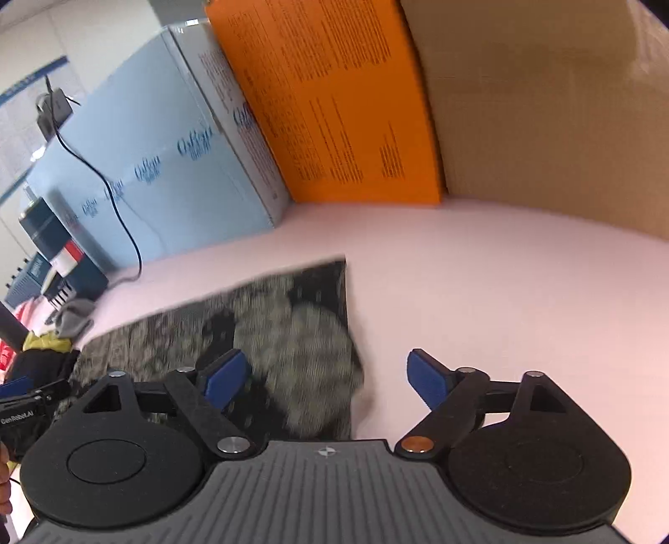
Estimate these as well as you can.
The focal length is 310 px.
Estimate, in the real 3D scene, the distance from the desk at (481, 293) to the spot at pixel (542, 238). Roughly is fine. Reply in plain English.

I'd say 8 centimeters.

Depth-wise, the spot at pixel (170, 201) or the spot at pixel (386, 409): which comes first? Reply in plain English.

The spot at pixel (386, 409) is the nearer one.

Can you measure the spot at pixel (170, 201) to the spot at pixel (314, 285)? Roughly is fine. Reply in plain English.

Best guess: 24 centimeters.

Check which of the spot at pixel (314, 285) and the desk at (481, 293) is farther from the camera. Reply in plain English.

That's the spot at pixel (314, 285).

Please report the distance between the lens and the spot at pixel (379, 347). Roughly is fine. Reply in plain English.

Maybe 20 centimeters.

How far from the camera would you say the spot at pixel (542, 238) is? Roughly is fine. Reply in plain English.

Estimated at 21 centimeters.

